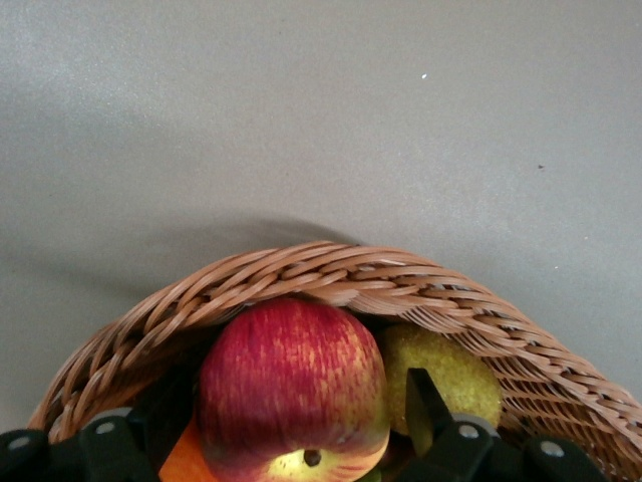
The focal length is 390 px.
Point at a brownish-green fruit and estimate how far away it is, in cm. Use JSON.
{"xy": [451, 366], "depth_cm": 16.8}
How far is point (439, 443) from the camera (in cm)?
10.2
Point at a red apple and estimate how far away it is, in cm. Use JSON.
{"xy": [291, 387], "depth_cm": 12.1}
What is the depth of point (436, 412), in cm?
11.9
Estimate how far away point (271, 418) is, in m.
0.119
